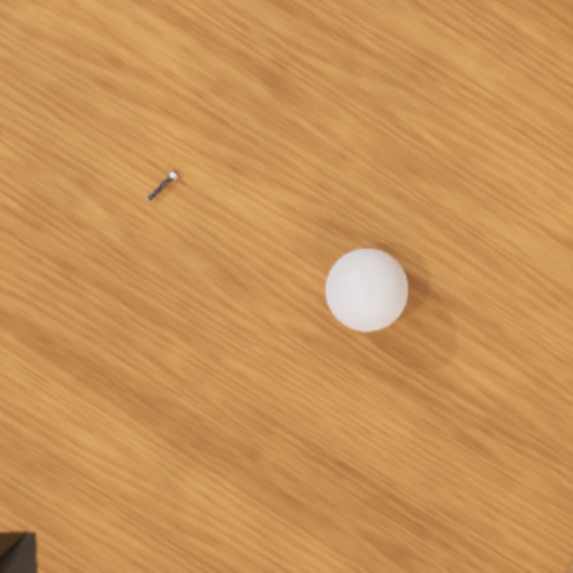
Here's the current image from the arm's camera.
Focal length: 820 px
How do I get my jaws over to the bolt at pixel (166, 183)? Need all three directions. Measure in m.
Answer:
Approximately 0.098 m to the left, 0.037 m up and 0.292 m forward.
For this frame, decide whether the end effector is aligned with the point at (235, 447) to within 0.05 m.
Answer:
No.
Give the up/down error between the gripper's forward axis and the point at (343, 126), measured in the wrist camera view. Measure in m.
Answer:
A correction of 0.066 m up.
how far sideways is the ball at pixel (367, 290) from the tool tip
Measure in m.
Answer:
From here, 0.005 m to the right.
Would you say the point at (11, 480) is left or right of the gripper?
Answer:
I'd say left.
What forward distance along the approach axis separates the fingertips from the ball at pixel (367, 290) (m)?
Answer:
0.250 m or so.
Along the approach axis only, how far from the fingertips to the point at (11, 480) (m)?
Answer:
Looks like 0.296 m.
